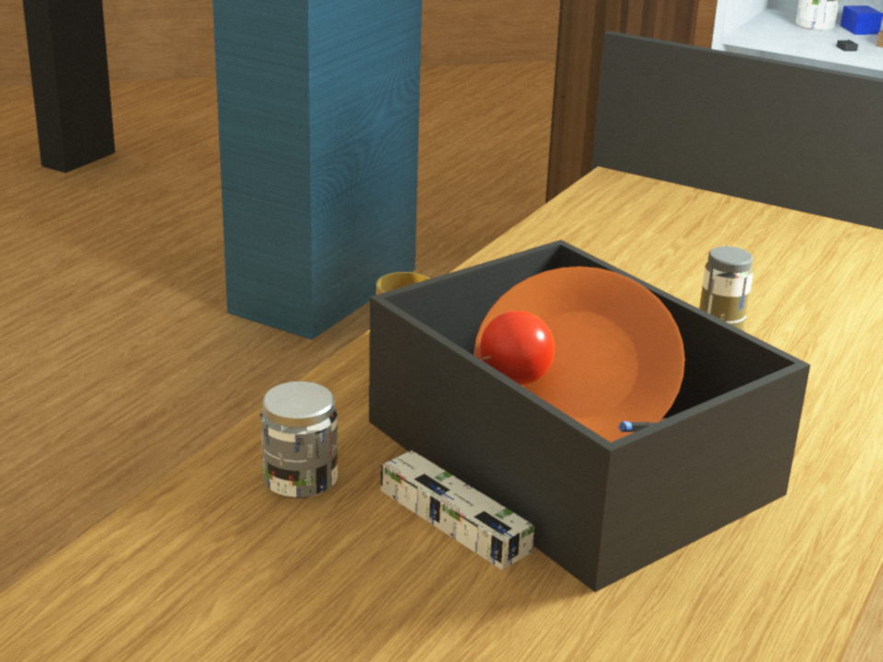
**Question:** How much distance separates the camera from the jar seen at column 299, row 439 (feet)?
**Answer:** The jar seen at column 299, row 439 lies at roughly 4.7 ft from the camera.

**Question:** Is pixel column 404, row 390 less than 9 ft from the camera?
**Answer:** yes

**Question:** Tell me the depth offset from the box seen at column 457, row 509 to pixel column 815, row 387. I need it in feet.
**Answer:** Depth-wise, pixel column 815, row 387 exceeds the box seen at column 457, row 509 by 1.1 ft.

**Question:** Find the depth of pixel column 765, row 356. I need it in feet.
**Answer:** The camera depth at pixel column 765, row 356 is 4.8 ft.

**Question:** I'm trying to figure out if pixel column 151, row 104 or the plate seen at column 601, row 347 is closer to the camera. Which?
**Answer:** Comparing pixel column 151, row 104 and the plate seen at column 601, row 347, the smaller distance from the camera belongs to the plate seen at column 601, row 347.

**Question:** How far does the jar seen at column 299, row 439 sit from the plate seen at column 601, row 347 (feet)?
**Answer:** The plate seen at column 601, row 347 and the jar seen at column 299, row 439 are 1.2 ft apart.

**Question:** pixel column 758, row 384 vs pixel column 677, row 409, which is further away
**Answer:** Out of pixel column 758, row 384 and pixel column 677, row 409, the one further from the camera is pixel column 677, row 409.

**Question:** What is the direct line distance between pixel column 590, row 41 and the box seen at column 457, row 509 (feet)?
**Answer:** The distance of pixel column 590, row 41 from the box seen at column 457, row 509 is about 6.0 ft.

